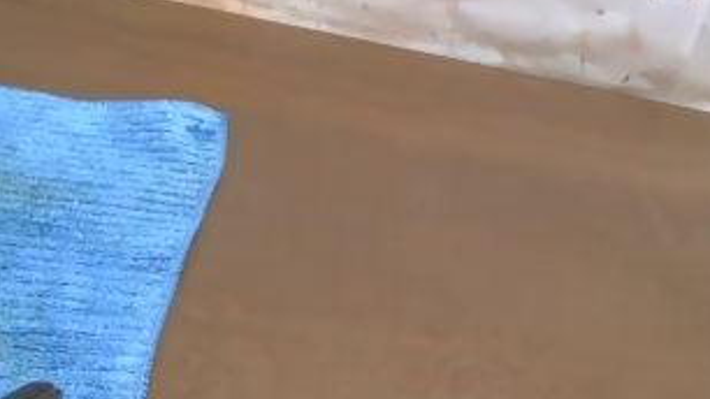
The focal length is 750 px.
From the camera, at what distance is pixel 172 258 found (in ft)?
1.164

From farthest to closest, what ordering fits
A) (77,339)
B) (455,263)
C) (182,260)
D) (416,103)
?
(416,103) > (455,263) > (182,260) > (77,339)

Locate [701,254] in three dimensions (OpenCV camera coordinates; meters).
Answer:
(0.210, 0.033, 0.447)

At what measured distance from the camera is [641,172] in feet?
1.696

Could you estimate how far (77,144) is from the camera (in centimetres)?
41.6

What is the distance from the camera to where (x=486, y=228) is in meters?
0.427

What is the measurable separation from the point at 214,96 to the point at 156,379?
0.234 m

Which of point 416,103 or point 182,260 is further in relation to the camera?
point 416,103

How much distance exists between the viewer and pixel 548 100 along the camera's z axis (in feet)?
1.909

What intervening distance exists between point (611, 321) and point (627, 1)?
0.312m

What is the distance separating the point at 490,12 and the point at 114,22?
0.291 meters

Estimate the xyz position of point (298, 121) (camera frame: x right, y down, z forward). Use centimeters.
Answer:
(-3.6, -5.0, 48.4)

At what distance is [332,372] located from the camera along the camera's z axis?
32.2 centimetres

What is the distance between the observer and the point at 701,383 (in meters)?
0.357

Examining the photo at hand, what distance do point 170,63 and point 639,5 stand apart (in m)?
0.367

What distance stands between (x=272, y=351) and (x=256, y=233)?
8.0 cm

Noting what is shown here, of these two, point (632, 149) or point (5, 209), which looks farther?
point (632, 149)

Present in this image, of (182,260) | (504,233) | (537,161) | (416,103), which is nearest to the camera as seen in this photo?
(182,260)

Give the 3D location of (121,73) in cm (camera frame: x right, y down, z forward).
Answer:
(-15.1, -8.3, 49.2)

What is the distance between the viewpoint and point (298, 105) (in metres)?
0.501

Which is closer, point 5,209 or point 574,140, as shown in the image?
point 5,209

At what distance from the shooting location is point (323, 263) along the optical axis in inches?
14.92

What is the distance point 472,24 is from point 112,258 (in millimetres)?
369
